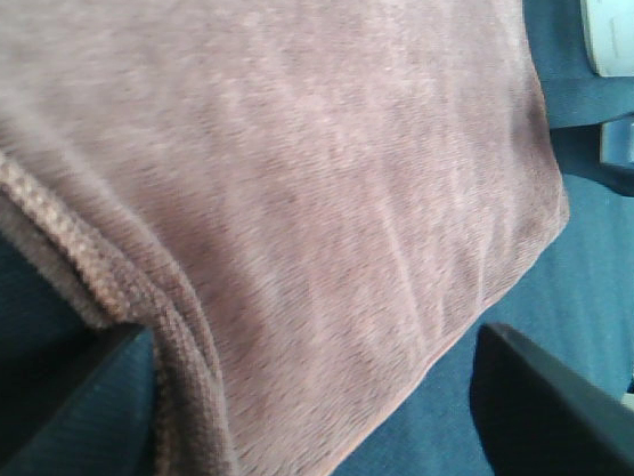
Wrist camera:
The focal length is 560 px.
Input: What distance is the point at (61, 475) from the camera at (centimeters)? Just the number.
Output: 8.1
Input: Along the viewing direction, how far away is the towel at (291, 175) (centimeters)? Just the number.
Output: 15.4
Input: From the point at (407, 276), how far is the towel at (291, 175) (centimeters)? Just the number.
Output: 7.0
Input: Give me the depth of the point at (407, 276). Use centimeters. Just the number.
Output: 20.2
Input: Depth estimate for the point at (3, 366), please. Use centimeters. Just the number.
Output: 9.7
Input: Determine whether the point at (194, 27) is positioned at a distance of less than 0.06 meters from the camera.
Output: no
